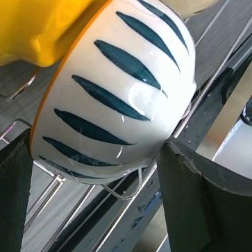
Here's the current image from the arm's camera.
the striped bowl seen at 118,72 observed depth	3.9 inches
approx. length of the striped bowl seen at 118,72	3.4 inches
